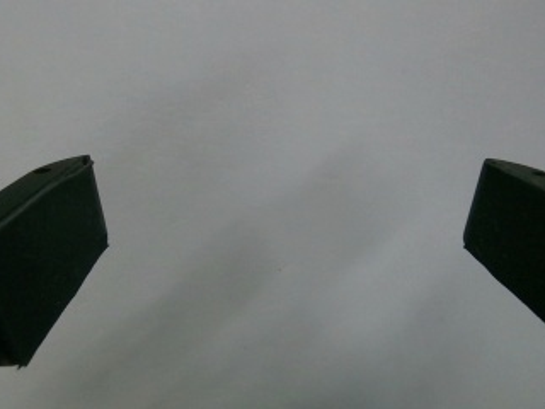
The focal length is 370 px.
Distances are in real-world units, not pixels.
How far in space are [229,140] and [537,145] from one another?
0.483 feet

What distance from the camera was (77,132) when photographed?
0.16 m

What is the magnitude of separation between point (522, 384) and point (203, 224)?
0.14 m

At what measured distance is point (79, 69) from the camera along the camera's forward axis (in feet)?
0.57

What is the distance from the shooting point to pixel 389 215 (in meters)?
0.16

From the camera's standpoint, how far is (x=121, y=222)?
0.15 m

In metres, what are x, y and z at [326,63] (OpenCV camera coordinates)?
(0.027, -0.071, 0.186)

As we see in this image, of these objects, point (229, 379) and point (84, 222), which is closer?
point (84, 222)

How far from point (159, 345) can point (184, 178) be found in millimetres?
67

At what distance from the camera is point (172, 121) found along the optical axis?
0.17m

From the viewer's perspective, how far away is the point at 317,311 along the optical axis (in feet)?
0.47

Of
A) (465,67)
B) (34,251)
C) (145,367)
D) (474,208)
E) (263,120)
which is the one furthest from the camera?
(465,67)

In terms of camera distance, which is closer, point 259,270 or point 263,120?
point 259,270

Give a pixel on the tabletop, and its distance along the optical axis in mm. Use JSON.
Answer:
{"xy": [269, 128], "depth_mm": 170}

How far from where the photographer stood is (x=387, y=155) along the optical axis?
0.17 m

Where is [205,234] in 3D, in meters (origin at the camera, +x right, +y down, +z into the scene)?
(-0.027, 0.012, 0.149)

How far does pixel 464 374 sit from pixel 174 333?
110 millimetres

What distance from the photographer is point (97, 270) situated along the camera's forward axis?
5.52 inches
